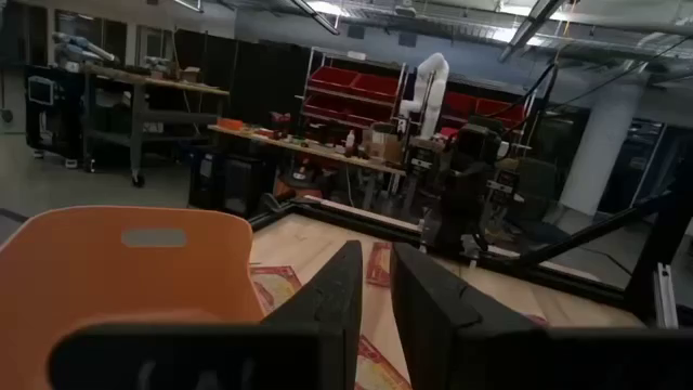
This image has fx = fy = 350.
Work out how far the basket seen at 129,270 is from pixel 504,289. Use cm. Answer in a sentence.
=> The distance from the basket seen at 129,270 to pixel 504,289 is 62.0 cm.
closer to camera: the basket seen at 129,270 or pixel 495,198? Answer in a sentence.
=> Of the basket seen at 129,270 and pixel 495,198, nearest the camera position is the basket seen at 129,270.
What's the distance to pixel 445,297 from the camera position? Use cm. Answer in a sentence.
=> From the lens, pixel 445,297 is about 6.8 cm away.
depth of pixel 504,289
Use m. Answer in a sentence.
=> Seen from the camera, pixel 504,289 lies at a depth of 0.672 m.
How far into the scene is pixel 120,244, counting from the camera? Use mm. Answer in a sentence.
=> Pixel 120,244 is at a depth of 342 mm.
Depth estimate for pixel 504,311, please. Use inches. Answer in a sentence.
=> From the viewpoint of this photo, pixel 504,311 is 2.5 in away.
